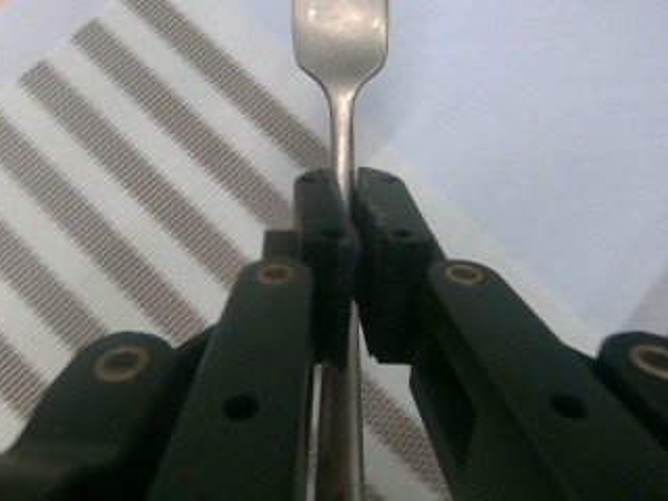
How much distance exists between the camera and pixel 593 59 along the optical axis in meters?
0.167

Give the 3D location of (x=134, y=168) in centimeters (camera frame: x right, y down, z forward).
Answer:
(-6.4, -2.6, 14.1)

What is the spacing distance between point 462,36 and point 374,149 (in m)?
0.054

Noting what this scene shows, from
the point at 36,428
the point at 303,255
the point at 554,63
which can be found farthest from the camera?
the point at 554,63

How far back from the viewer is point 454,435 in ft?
0.239

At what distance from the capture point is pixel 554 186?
0.512 feet

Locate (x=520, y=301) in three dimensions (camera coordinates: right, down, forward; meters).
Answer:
(0.029, 0.008, 0.072)

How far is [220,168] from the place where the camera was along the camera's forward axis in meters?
0.144

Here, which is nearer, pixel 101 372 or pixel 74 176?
pixel 101 372

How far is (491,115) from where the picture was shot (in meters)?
0.159

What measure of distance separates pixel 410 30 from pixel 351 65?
0.187 ft

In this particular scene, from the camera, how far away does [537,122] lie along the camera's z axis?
6.30 inches

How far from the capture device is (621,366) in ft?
0.205

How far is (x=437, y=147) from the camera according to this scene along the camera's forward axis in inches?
6.07

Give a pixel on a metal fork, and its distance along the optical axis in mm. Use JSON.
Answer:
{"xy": [345, 94], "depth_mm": 118}

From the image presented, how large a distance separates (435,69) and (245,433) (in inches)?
5.71

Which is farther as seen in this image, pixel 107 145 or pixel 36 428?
pixel 107 145

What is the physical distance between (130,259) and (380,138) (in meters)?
0.089
